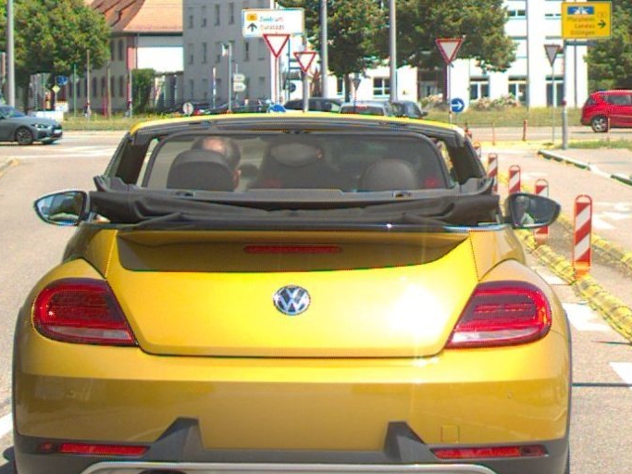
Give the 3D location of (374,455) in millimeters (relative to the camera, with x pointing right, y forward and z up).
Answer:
(168, 9194, -625)

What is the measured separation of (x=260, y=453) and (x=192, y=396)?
0.26 metres

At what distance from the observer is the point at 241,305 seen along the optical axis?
9341 mm

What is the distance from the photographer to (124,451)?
9.17m

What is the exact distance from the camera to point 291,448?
9.08 metres

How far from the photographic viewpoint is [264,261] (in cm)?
932

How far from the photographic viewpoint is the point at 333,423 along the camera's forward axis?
9.20 m

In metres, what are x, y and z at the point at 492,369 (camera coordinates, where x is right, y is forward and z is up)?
(0.52, 9.32, -0.39)

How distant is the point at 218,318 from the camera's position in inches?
366

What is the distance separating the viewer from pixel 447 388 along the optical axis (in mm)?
9248

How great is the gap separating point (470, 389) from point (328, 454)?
1.51 feet

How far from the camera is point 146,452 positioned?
9.12 meters

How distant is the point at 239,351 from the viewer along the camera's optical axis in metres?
9.23

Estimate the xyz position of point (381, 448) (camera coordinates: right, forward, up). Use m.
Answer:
(0.19, 9.09, -0.60)
